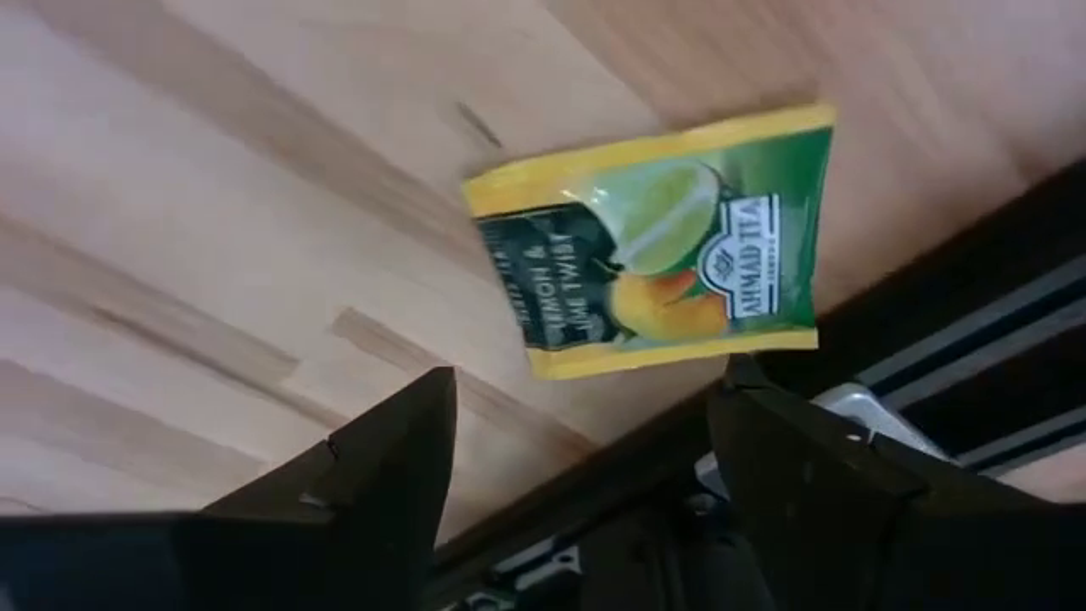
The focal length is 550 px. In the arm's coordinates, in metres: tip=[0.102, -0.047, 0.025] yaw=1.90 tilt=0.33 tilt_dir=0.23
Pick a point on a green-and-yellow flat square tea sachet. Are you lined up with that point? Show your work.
Green-and-yellow flat square tea sachet: pixel (666, 241)
Spot straight below the gripper: (588, 284)
Error right in the picture ~ 0.017 m
Error up in the picture ~ 0.013 m
Picture right, in the arm's axes = (cos(yaw), sin(yaw)) = (cos(1.90), sin(1.90)) = (-0.323, 0.946)
Picture up, in the arm's axes = (-sin(yaw), cos(yaw)) = (-0.946, -0.323)
Move = error right * picture right + error up * picture up = 0.017 * (-0.323, 0.946) + 0.013 * (-0.946, -0.323) = (-0.018, 0.012) m
Goal = tip + move = (0.102, -0.047) + (-0.018, 0.012) = (0.084, -0.035) m
Length of the move = sqrt((-0.018)**2 + 0.012**2) = 0.022 m
Lined up (within 0.02 m)? 0.022 >= 0.02, so no
